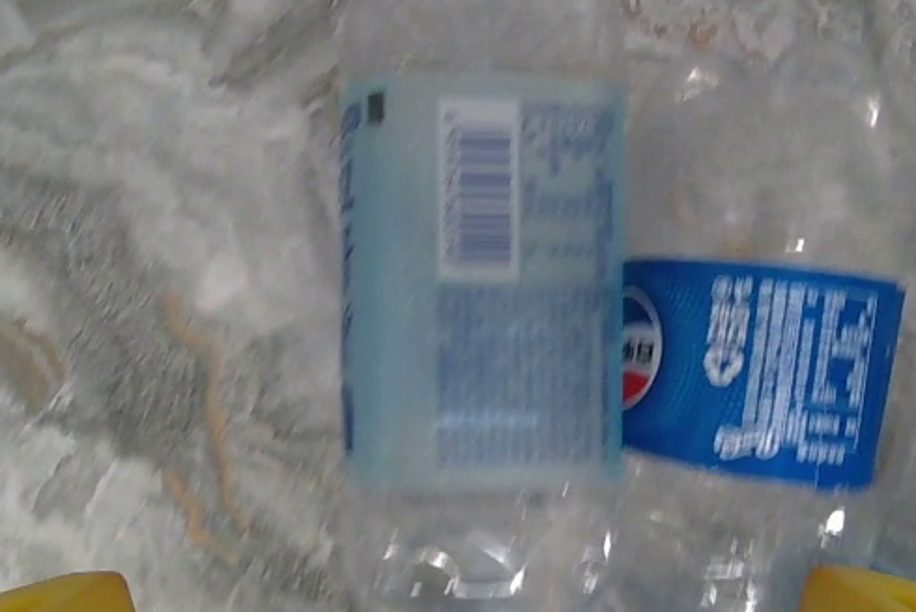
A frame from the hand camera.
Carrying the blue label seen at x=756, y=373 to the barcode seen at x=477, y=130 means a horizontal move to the left in the frame.
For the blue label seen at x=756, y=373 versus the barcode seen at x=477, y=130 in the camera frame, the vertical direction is down.
